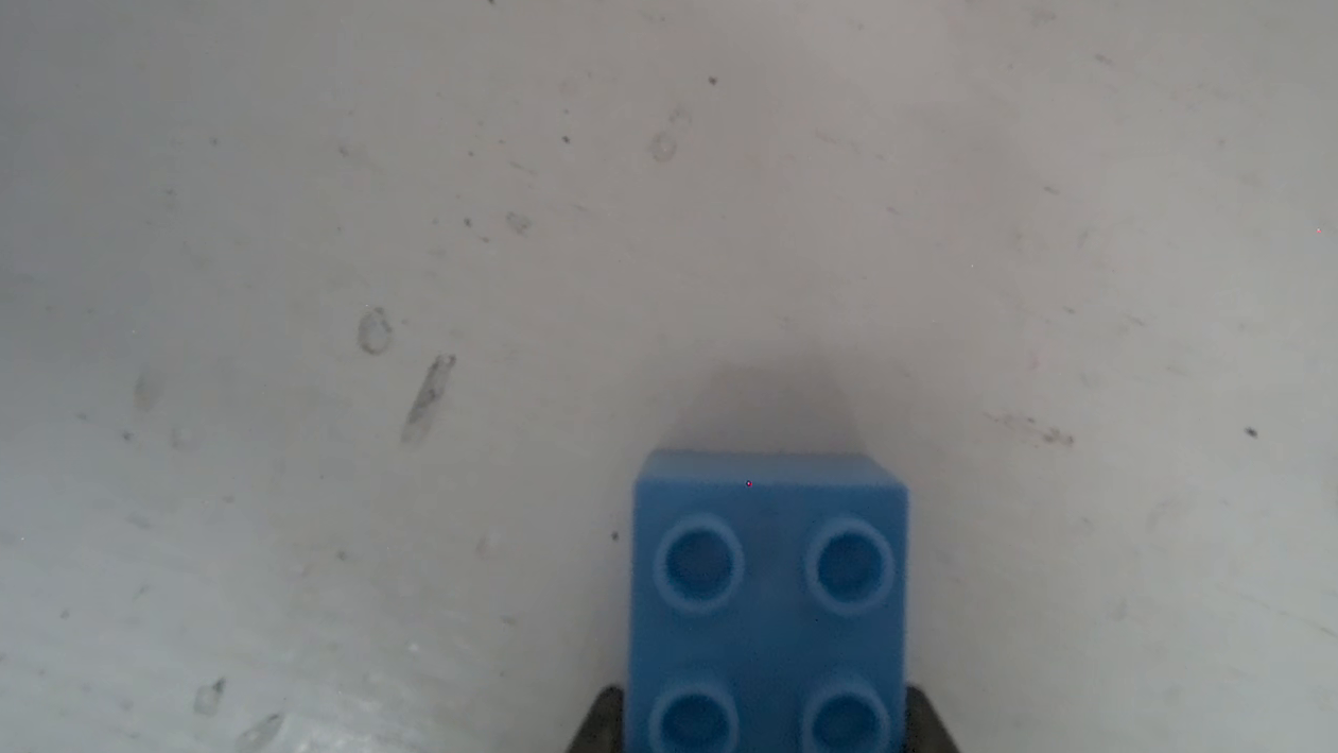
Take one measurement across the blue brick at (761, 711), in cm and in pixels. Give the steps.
Physical size ≈ 3.1 cm
Edge pixels: (626, 709), (902, 715)
Size in pixels = √((902 - 626)² + (715 - 709)²) = 276 px
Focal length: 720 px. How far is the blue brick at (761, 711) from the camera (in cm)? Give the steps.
Distance = focal length · physical size / size in pixels = 720 · 3.1 / 276 = 8.1 cm
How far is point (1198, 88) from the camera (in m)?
0.11
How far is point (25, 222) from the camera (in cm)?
9.1
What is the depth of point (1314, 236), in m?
0.11
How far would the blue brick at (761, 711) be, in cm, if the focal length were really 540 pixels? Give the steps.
Distance = focal length · physical size / size in pixels = 540 · 3.1 / 276 = 6.1 cm
